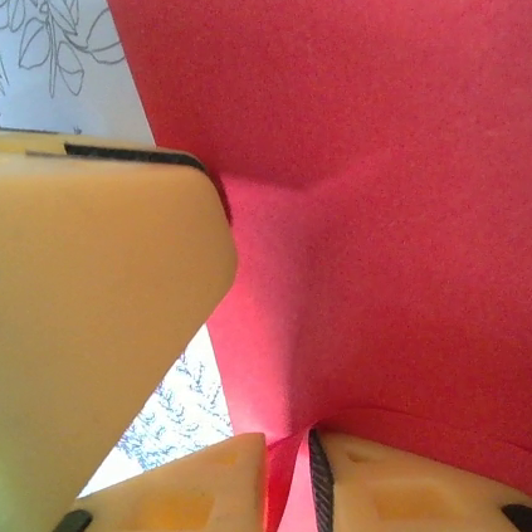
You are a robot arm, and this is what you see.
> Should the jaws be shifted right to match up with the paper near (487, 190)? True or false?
true
